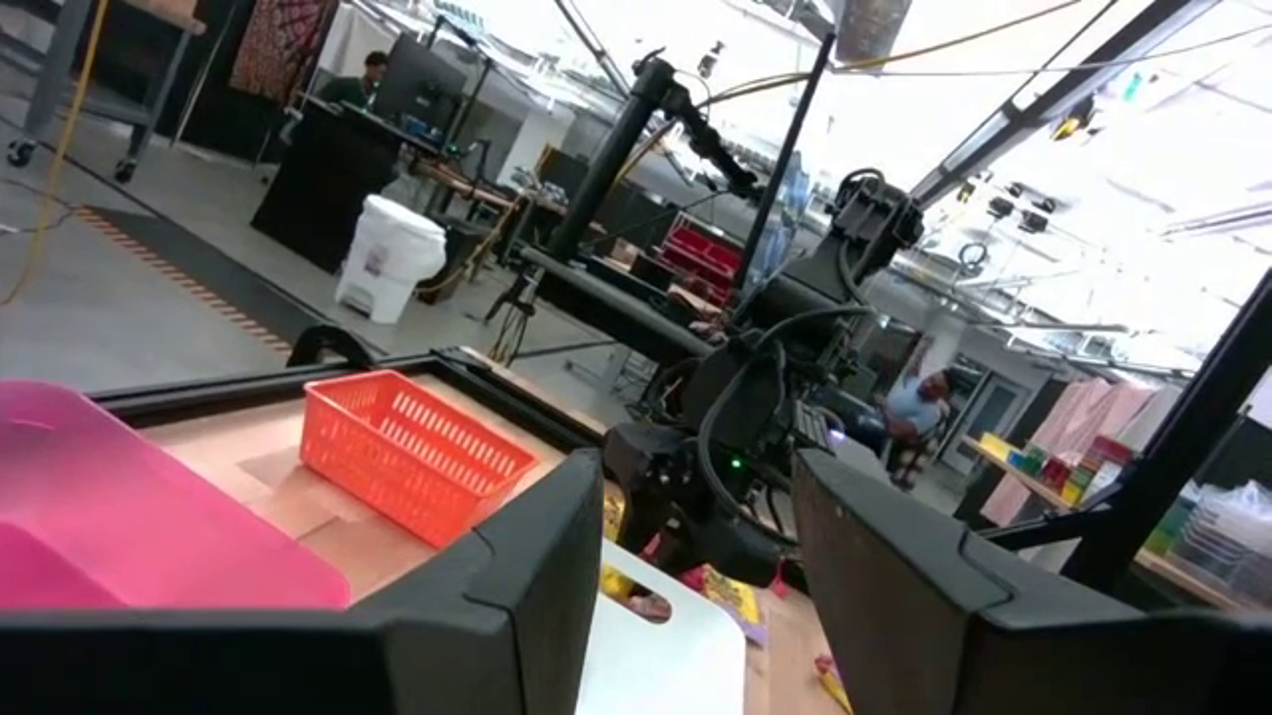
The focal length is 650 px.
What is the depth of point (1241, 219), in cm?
359.8
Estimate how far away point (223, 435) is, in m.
0.440
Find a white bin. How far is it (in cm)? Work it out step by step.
Position in the image: (394, 259)
Edges: (365, 310), (414, 212)
Size in the image = sqrt((414 - 365)**2 + (310 - 212)**2) = 110 px
Actual size ~ 63.5 cm
Depth = focal length * actual size / size in the image = 650 * 63.5 / 110 = 375.2 cm
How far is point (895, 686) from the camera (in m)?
0.072
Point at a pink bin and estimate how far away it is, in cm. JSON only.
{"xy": [126, 537], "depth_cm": 28.8}
